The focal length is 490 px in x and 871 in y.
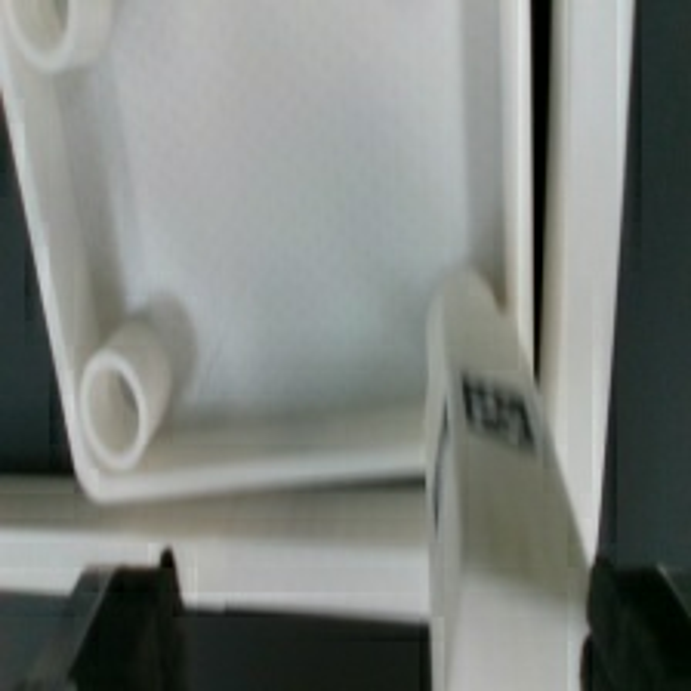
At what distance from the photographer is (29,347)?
0.849 ft

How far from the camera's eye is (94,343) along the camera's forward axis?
24.3 centimetres

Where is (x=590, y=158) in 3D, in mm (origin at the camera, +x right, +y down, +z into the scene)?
(90, -38, 184)

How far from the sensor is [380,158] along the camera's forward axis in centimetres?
21.8

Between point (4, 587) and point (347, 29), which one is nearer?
point (347, 29)

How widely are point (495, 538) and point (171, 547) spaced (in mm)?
177

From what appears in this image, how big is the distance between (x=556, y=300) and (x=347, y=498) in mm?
111

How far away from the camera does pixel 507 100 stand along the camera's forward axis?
20.7 centimetres

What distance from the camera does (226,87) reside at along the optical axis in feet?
0.720

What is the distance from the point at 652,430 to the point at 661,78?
0.090m

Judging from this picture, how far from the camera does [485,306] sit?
195 millimetres

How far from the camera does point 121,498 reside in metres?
0.239

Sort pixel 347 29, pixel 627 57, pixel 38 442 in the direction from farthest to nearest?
pixel 38 442 → pixel 347 29 → pixel 627 57

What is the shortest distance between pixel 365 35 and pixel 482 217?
0.224 feet

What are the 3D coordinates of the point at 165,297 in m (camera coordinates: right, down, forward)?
(-0.092, -0.012, 0.243)

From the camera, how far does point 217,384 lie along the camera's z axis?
24.8cm

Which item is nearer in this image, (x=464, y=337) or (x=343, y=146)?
(x=464, y=337)

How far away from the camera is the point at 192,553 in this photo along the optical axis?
0.238 m

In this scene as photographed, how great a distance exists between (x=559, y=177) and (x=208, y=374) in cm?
17.0

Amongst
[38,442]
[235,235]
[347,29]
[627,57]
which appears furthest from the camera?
[38,442]

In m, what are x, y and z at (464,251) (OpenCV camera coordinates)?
(0.052, -0.023, 0.221)

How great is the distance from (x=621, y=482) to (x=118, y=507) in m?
0.252

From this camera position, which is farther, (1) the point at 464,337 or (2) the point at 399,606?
(2) the point at 399,606
